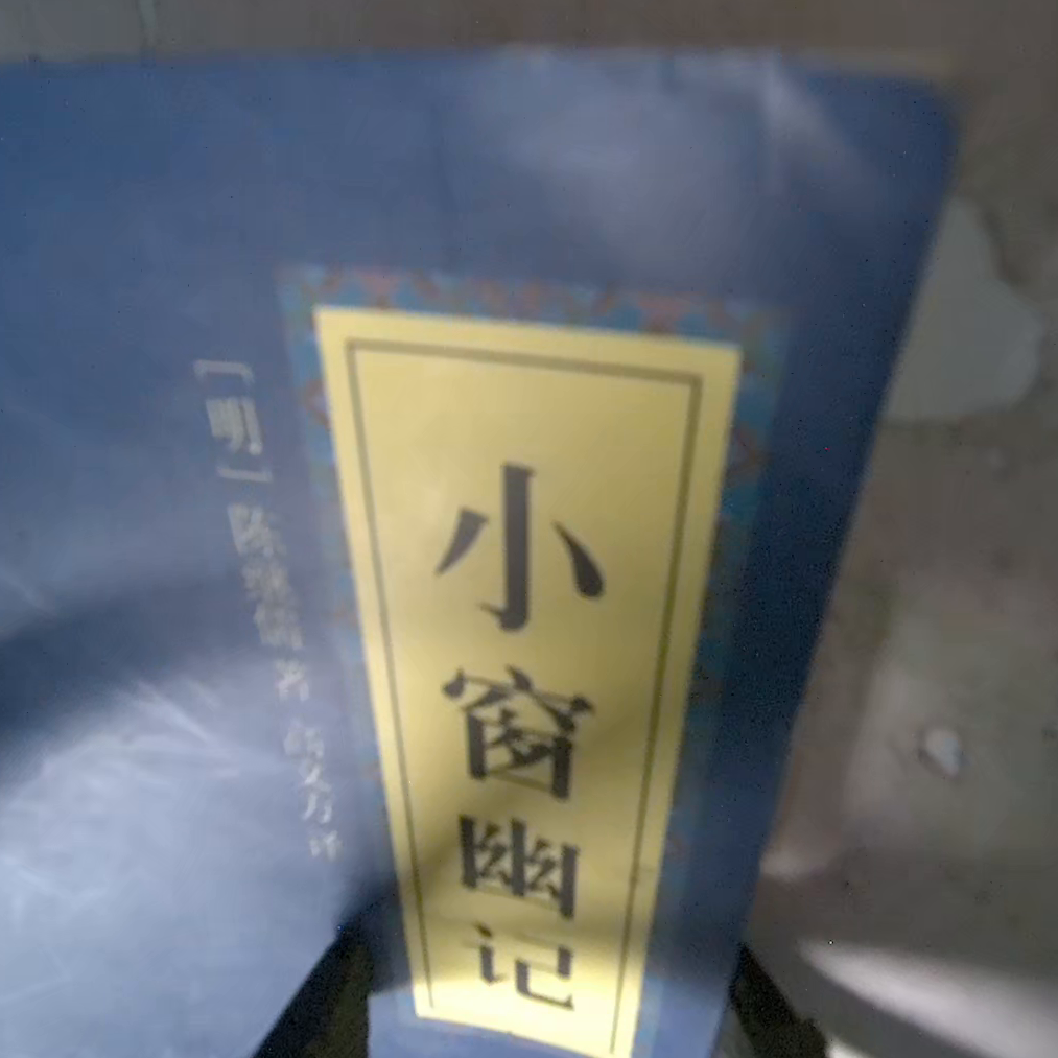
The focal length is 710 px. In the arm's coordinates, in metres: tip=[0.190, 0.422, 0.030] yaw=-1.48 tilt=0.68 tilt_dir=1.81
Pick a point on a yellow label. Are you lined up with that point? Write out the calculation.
Yellow label: pixel (523, 444)
Going straight down, the gripper lands at: (515, 971)
Error right in the image ≈ 0.000 m
Error up in the image ≈ 0.069 m
Image right, in the arm's axes = (cos(yaw), sin(yaw)) = (cos(-1.48), sin(-1.48)) = (0.091, -0.996)
Image up, in the arm's axes = (-sin(yaw), cos(yaw)) = (0.996, 0.091)
Move = error right × image right + error up × image up = 0.000 × (0.091, -0.996) + 0.069 × (0.996, 0.091) = (0.069, 0.006) m
Goal = tip + move = (0.190, 0.422) + (0.069, 0.006) = (0.259, 0.428) m
Length of the move = √(0.069² + 0.006²) = 0.069 m
Lined up (within 0.02 m)? 0.069 ≥ 0.02, so no
